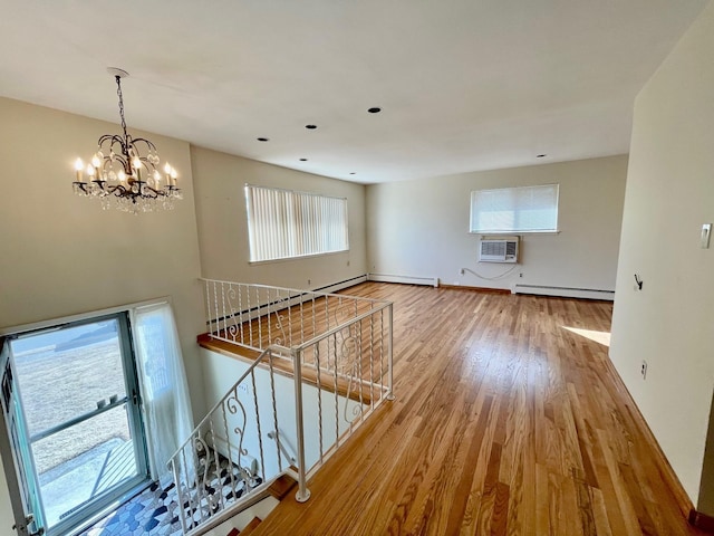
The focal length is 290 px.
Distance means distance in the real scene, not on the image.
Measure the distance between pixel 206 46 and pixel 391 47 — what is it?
1106 mm

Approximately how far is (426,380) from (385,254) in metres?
4.85

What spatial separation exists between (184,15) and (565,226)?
242 inches

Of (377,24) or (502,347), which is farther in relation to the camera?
(502,347)

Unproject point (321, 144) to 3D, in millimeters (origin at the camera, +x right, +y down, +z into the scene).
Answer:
(-459, -1612, 3814)

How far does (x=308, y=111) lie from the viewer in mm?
2732

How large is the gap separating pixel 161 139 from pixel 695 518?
513 cm

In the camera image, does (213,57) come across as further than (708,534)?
Yes

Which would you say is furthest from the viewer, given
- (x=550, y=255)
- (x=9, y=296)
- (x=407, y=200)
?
(x=407, y=200)

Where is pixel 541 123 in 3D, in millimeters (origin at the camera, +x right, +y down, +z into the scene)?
(2034, -1592, 3215)

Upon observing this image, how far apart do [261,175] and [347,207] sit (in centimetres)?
254

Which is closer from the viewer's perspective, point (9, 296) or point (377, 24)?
point (377, 24)

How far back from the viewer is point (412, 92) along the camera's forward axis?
93.9 inches

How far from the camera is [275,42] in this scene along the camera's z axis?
172cm

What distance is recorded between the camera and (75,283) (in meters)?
2.77

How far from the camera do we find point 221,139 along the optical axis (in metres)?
3.52

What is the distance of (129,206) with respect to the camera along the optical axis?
2996 mm

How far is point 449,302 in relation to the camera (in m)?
5.52

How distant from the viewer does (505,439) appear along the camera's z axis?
1994 mm

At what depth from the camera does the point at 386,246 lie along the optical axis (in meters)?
7.37

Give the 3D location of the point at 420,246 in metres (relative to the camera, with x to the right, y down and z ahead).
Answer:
(1.49, -0.51, 6.88)

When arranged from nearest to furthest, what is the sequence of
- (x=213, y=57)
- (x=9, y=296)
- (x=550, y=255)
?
(x=213, y=57) → (x=9, y=296) → (x=550, y=255)

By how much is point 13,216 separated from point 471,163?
5.81 metres
